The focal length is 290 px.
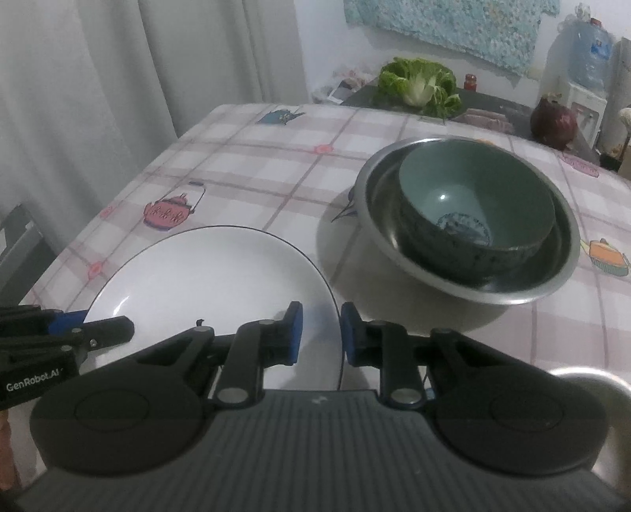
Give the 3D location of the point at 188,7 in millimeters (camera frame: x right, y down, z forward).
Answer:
(-596, -1073, 920)

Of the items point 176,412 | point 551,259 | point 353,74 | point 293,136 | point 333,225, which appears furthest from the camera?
point 353,74

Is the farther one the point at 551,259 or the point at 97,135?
the point at 97,135

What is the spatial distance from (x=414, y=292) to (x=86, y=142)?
1221 millimetres

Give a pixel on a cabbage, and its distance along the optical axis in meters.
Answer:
(418,85), 0.465 meters

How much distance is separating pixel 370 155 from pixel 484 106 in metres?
0.420

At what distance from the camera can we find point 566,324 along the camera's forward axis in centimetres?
15.2

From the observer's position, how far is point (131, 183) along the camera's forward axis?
0.347 m

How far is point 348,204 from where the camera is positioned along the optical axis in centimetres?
25.7

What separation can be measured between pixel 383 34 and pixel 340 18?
0.308 meters

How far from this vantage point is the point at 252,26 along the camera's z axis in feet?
4.121

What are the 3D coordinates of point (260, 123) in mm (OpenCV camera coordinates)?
(-85, -173, 400)

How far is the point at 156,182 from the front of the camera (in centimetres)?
33.1

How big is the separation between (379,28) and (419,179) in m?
1.907

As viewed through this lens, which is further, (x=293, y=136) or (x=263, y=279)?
(x=293, y=136)

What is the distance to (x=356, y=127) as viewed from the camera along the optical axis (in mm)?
360

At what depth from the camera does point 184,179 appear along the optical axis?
0.323 metres

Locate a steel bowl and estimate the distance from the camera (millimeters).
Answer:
(568, 244), 144 millimeters

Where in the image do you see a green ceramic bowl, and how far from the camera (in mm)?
(477, 205), 209 mm

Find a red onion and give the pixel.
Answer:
(554,124)

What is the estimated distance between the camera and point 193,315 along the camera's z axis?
0.184 meters
